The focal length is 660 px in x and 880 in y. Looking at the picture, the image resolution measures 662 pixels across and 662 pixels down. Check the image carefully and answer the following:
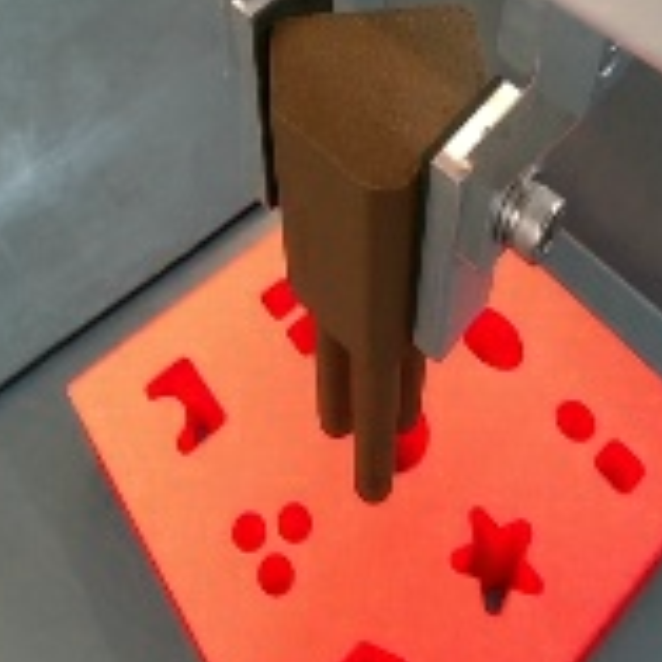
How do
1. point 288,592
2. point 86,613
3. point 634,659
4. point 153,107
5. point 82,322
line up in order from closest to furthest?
point 288,592 → point 634,659 → point 86,613 → point 82,322 → point 153,107

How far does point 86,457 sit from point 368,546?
17.6 centimetres

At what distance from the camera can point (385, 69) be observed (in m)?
0.121

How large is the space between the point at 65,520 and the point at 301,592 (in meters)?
0.150

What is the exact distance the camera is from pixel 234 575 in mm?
275

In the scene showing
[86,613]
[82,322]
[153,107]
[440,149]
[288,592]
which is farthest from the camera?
[153,107]

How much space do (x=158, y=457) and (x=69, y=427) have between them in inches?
3.85

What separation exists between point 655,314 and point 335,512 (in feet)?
0.780

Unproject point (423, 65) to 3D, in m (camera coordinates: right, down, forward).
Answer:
(0.017, -0.036, 0.121)

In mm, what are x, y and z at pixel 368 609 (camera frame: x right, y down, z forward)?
(16, 85, 265)

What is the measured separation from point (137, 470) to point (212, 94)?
225 mm

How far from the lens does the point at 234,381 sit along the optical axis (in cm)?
32.6

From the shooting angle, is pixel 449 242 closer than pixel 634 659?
Yes

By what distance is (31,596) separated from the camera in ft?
1.064

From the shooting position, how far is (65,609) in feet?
1.051

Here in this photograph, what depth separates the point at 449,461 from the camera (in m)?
0.298

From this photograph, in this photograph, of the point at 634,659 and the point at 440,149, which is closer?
the point at 440,149

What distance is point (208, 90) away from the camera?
45.0 cm

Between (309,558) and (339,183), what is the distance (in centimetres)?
18.8

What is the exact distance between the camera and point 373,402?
0.150 meters

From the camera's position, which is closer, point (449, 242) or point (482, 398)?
point (449, 242)

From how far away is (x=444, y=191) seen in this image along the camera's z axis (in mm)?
109

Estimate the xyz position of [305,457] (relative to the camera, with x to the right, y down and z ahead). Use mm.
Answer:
(-12, 44, 302)
